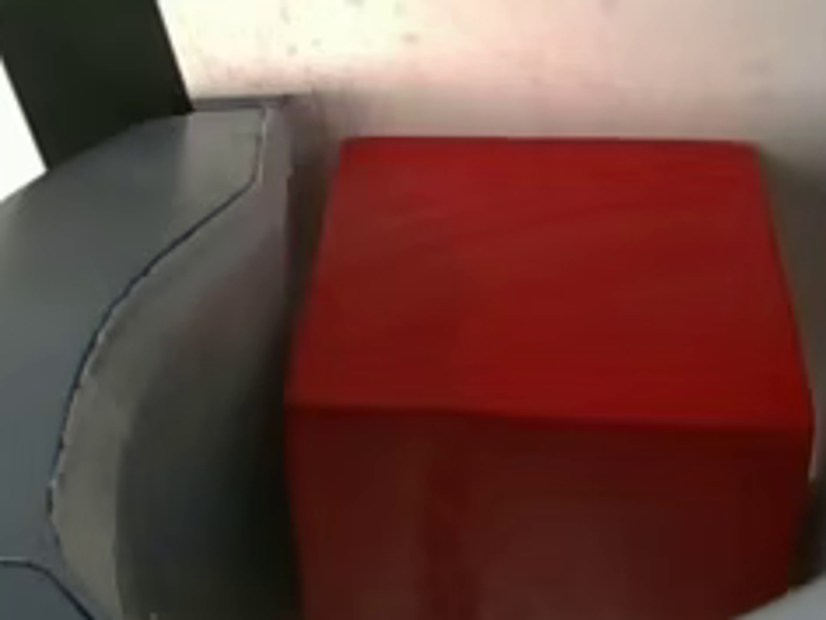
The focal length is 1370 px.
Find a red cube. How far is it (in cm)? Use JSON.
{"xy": [544, 404], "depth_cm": 10.6}
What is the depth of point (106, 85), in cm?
13.9
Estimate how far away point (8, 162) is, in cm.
14.7
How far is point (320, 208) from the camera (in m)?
0.140
